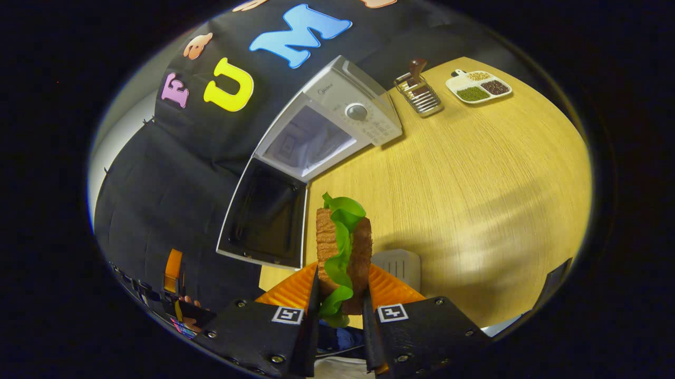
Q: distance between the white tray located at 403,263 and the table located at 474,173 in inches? 7.5 inches
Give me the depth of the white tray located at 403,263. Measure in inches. 7.7 inches
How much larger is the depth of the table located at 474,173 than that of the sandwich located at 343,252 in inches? 3.9 inches
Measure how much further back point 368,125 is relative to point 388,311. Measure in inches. 10.6 inches
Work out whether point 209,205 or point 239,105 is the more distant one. point 209,205
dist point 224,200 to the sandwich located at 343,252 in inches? 58.5 inches
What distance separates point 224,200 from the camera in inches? 47.8 inches
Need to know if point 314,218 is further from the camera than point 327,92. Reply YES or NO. YES
